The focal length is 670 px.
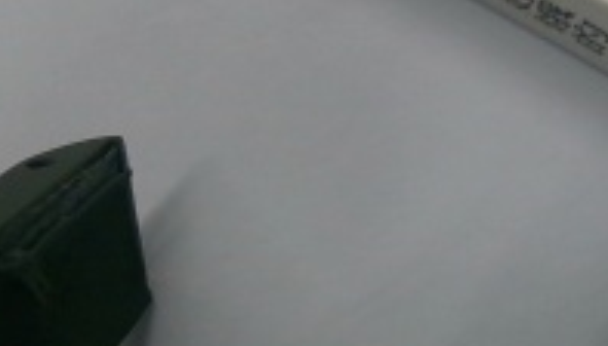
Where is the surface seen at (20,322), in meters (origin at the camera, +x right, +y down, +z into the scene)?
(-0.026, 0.014, 0.069)

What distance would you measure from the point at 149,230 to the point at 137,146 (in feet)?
0.045

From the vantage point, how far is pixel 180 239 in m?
0.103

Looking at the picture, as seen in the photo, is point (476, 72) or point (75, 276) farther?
point (476, 72)

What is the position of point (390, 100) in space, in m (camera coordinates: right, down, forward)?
(0.014, -0.011, 0.105)

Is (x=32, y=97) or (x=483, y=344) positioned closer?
(x=483, y=344)

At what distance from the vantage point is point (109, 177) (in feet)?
0.272

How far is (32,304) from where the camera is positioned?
0.230 feet

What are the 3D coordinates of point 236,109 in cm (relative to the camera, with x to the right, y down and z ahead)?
(-1.0, -1.0, 10.9)

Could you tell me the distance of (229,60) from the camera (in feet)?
0.369

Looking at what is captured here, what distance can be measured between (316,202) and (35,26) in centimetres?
5.7

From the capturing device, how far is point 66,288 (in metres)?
0.075

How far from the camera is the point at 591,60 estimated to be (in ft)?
0.329

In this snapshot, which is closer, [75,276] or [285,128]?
[75,276]

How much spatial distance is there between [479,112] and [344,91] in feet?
0.071

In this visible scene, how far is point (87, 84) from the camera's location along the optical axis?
0.115 m

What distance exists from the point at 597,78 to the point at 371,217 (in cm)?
4.3

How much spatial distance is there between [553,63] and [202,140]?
0.057 m

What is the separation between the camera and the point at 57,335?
2.92 inches

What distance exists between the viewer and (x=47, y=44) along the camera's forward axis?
0.119 m

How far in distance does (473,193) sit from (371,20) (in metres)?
0.034
